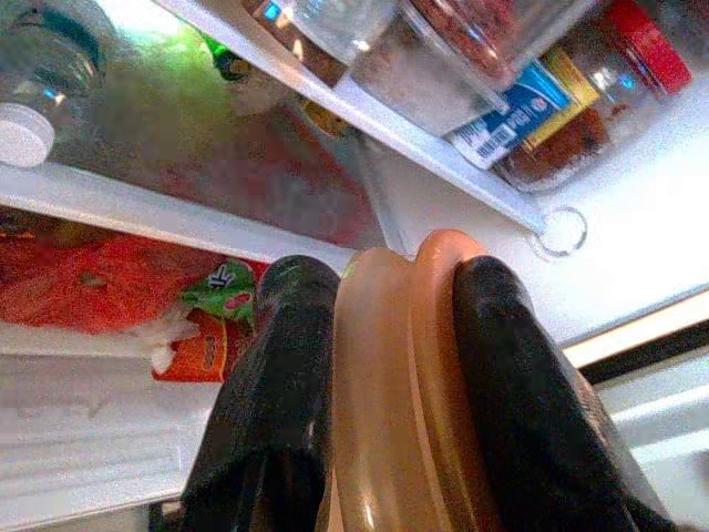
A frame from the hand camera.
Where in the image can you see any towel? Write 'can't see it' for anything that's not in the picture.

can't see it

Camera distance of the spot at column 550, row 112? Say it as you would aloud.

Thirty centimetres

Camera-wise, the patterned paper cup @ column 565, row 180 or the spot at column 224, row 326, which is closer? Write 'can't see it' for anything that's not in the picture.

can't see it

